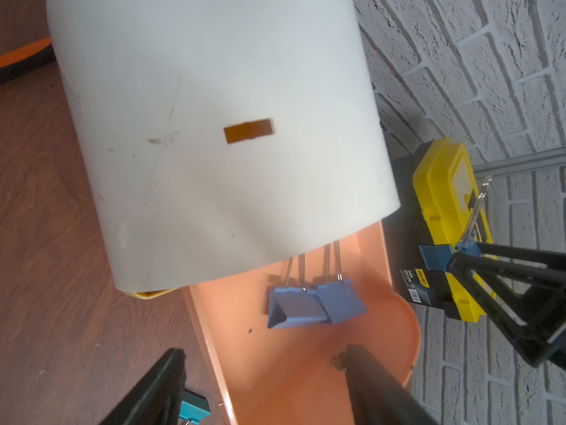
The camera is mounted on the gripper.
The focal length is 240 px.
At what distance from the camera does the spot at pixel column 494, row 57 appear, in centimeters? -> around 45.3 cm
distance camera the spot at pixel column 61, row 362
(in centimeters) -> around 22.9 cm
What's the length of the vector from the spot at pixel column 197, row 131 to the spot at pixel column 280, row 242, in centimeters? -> around 6.0 cm
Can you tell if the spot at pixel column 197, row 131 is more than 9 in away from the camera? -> no
